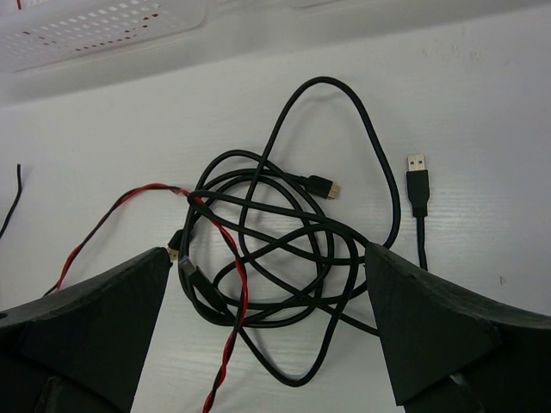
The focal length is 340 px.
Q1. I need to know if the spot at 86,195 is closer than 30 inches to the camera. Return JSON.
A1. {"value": true}

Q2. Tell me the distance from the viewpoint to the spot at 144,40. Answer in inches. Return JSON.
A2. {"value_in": 13.7}

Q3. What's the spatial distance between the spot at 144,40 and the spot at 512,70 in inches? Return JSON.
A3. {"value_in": 13.2}

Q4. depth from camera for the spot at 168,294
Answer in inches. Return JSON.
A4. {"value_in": 12.4}

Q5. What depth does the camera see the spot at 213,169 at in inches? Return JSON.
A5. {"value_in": 12.4}

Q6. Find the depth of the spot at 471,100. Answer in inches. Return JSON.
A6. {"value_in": 10.3}

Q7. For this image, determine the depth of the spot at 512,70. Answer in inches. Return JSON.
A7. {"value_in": 10.0}

